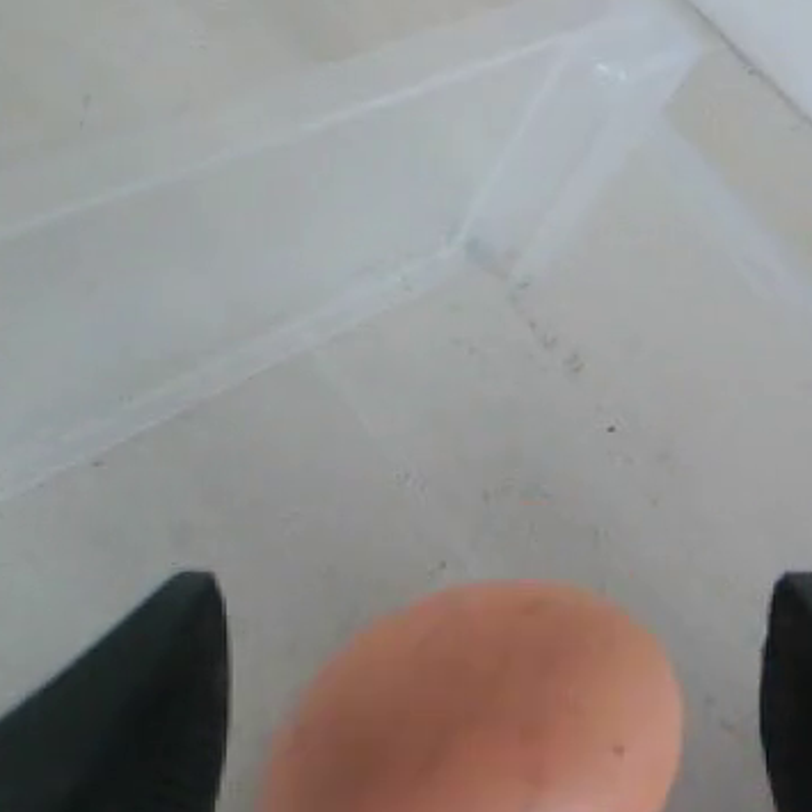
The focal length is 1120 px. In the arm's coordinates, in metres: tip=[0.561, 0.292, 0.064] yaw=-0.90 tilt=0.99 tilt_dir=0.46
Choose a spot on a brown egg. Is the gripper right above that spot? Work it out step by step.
Brown egg: pixel (476, 751)
Going straight down, the gripper lands at: (441, 719)
Gap right in the picture ≈ 0.004 m
Gap up in the picture ≈ -0.005 m
Picture right, in the arm's axes = (cos(yaw), sin(yaw)) = (cos(-0.90), sin(-0.90)) = (0.622, -0.783)
Picture up, in the arm's axes = (-sin(yaw), cos(yaw)) = (0.783, 0.622)
Move = gap right · picture right + gap up · picture up = 0.004 · (0.622, -0.783) + (-0.005) · (0.783, 0.622) = (-0.001, -0.006) m
Goal = tip + move = (0.561, 0.292) + (-0.001, -0.006) = (0.560, 0.286) m
Length of the move = √((-0.001)² + (-0.006)²) = 0.006 m
Lined up (within 0.02 m)? 0.006 < 0.02, so yes
